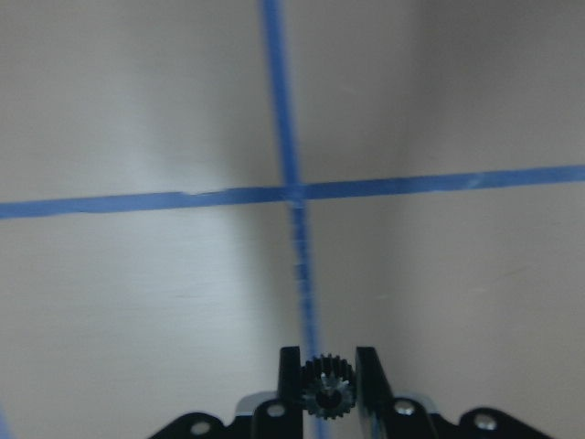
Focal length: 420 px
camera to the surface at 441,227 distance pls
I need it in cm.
25.5
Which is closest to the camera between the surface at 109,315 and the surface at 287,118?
surface at 287,118
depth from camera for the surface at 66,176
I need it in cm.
24.4
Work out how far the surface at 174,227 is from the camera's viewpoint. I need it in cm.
25.5
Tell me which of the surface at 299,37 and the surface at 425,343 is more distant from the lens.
surface at 425,343
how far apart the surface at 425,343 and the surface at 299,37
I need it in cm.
20.8
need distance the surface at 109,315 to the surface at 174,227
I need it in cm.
8.0
